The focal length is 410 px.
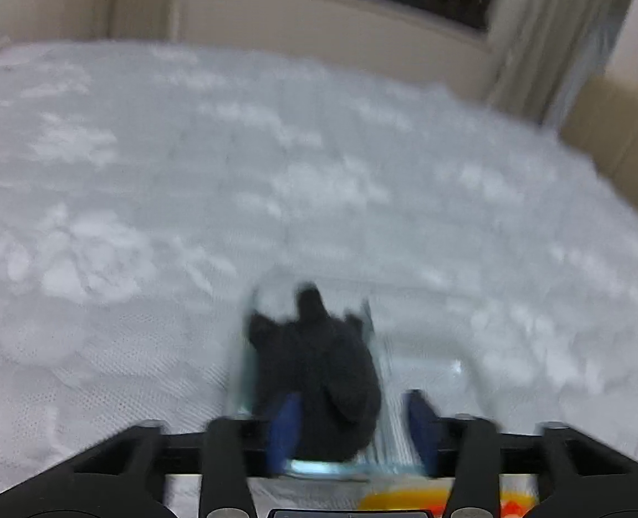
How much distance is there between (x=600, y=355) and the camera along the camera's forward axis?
35.1 centimetres

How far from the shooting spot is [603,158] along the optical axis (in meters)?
1.09

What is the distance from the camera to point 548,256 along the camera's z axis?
0.49 meters

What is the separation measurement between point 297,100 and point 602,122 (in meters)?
1.07

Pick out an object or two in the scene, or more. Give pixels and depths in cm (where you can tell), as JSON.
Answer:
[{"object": "clear glass dish", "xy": [420, 376]}, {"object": "black plush toy", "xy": [318, 369], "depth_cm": 19.6}]

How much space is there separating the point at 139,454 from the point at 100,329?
0.686 ft

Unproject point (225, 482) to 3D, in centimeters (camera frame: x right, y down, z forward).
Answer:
(-1.8, 4.1, 6.8)

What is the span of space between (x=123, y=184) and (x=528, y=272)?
46.4cm

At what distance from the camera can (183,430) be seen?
0.21 m

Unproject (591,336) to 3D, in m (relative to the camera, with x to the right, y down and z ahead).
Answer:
(0.293, 0.079, 0.373)

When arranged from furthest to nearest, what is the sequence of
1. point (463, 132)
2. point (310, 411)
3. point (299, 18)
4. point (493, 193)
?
point (299, 18) → point (463, 132) → point (493, 193) → point (310, 411)

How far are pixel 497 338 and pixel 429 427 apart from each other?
0.884ft

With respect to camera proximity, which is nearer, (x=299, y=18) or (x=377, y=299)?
(x=377, y=299)

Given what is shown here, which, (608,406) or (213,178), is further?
(213,178)

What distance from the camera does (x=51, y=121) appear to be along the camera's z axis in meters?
0.50

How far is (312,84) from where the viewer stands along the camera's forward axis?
0.89 meters

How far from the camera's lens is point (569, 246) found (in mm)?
534

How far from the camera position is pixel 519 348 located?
333 millimetres
